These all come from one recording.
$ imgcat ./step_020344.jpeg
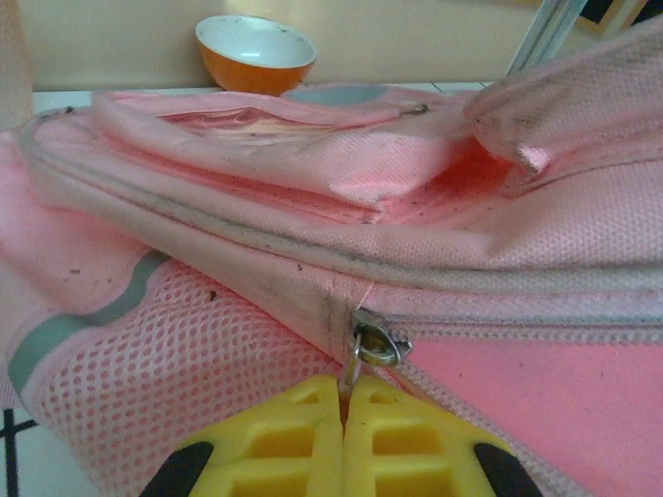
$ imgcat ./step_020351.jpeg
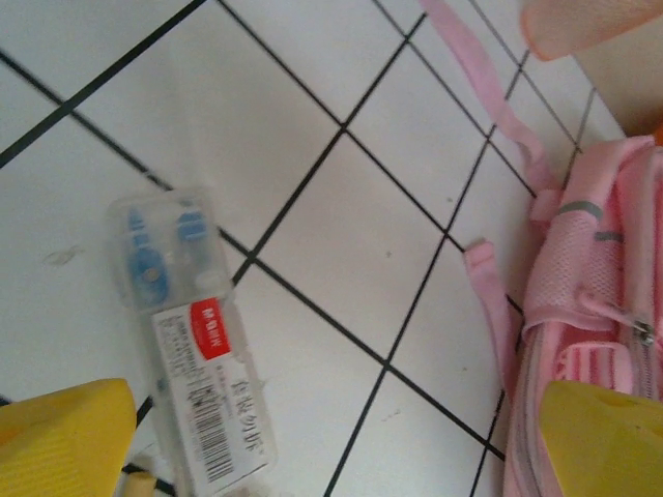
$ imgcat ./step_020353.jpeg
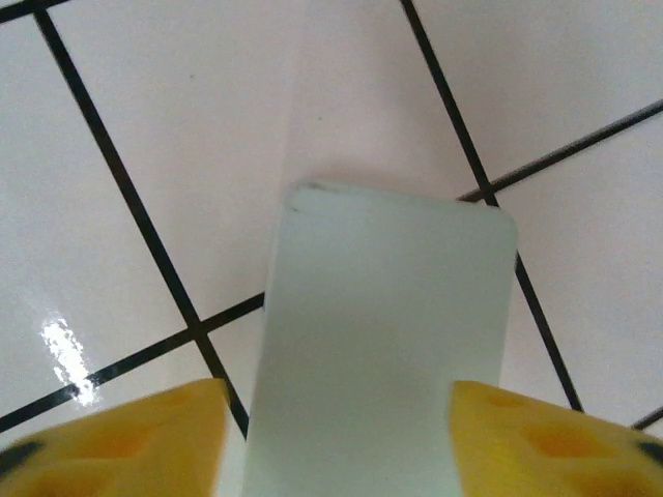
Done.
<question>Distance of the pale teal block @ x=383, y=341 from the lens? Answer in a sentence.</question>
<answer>The depth at the pale teal block @ x=383, y=341 is 11.0 cm.</answer>
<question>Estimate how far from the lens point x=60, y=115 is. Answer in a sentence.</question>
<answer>Point x=60, y=115 has a depth from the camera of 11.2 cm.</answer>
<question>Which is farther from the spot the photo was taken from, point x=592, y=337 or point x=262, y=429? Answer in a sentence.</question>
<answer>Of the two, point x=592, y=337 and point x=262, y=429, the farther is point x=592, y=337.</answer>
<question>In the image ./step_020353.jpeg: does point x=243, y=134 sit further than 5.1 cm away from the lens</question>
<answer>yes</answer>
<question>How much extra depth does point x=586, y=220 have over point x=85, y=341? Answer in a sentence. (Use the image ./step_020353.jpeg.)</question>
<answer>Subtracting the depth of point x=85, y=341 from that of point x=586, y=220 gives 2.6 cm.</answer>
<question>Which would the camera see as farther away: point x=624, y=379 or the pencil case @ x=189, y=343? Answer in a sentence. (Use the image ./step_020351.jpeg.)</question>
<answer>Comparing point x=624, y=379 with the pencil case @ x=189, y=343, the object at greater depth is point x=624, y=379.</answer>
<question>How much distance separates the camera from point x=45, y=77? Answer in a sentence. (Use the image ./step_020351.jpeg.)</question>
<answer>The range from the camera to point x=45, y=77 is 16.5 cm.</answer>
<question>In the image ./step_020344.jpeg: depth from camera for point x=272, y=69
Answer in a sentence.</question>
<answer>The distance between the lens and point x=272, y=69 is 36.4 cm.</answer>
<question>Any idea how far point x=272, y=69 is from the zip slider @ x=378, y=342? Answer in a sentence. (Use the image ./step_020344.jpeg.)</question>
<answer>In the real scene, point x=272, y=69 and the zip slider @ x=378, y=342 are separated by 33.0 cm, point to point.</answer>
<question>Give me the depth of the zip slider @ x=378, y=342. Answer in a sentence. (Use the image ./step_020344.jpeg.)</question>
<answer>The estimated depth of the zip slider @ x=378, y=342 from the camera is 9.7 cm.</answer>
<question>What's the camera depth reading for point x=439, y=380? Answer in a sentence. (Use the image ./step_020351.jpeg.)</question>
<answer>In camera coordinates, point x=439, y=380 has a depth of 25.3 cm.</answer>
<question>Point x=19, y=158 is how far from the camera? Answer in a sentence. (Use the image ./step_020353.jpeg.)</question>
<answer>Point x=19, y=158 is at a depth of 11.0 cm.</answer>
